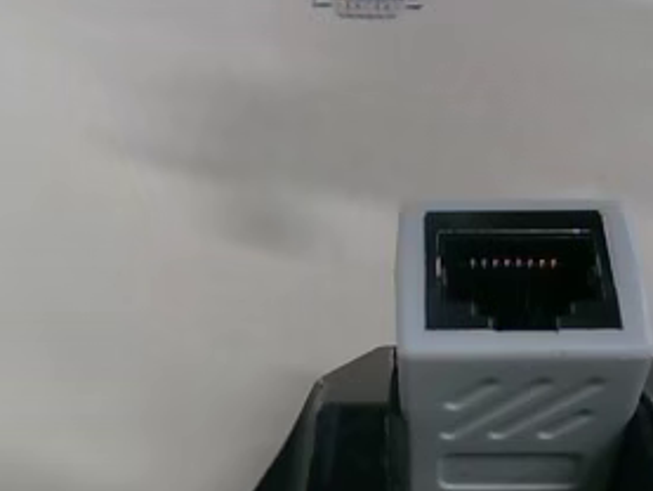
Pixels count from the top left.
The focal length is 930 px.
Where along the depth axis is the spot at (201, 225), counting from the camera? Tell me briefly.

About 5.6 inches.

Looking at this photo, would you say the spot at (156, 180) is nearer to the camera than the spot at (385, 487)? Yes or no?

No

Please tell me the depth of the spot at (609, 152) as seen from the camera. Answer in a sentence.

The spot at (609, 152) sits about 6.4 inches away.

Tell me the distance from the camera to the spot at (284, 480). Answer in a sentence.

I'd say 2.9 inches.

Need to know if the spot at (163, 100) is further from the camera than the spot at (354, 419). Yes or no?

Yes

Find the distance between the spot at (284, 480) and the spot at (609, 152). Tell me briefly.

~4.3 inches

